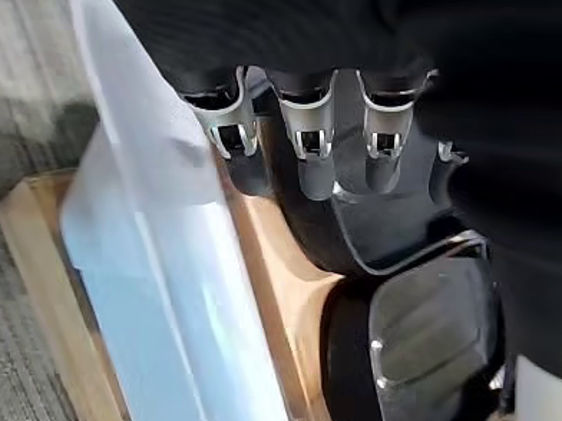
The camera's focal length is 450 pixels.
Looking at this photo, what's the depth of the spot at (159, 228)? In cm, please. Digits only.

15.7

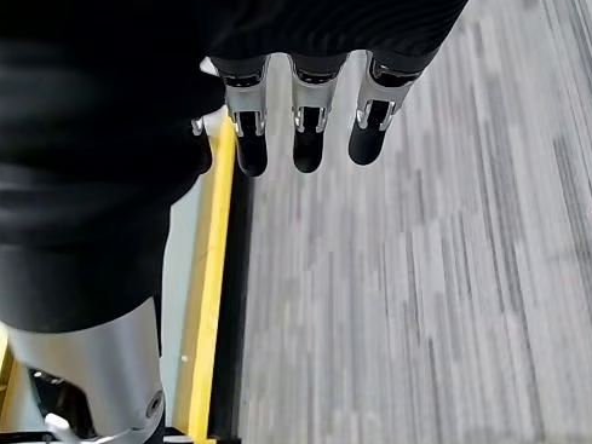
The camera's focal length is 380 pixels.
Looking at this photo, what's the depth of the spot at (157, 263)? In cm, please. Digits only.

7.2

